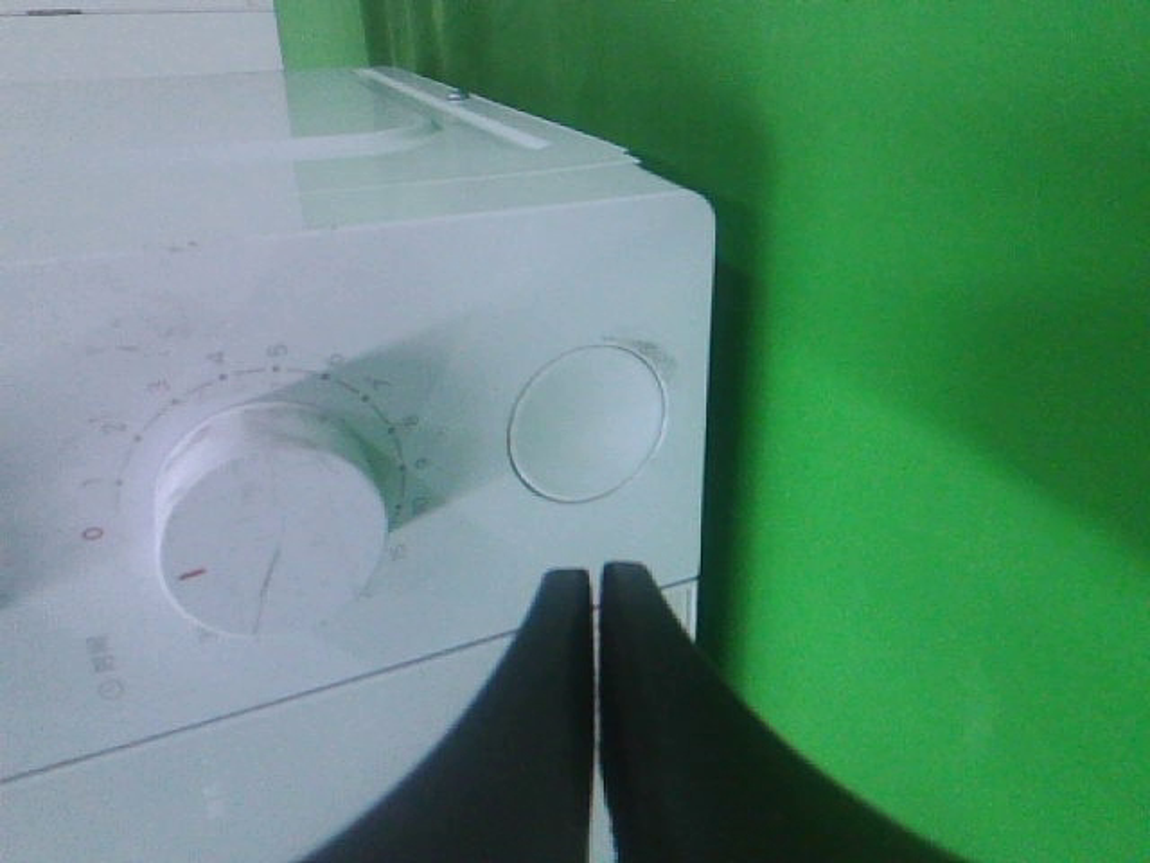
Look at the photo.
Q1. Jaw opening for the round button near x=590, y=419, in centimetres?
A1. 3.5 centimetres

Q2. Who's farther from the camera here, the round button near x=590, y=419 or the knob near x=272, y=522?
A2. the round button

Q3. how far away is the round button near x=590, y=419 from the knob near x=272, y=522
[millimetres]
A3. 65 millimetres

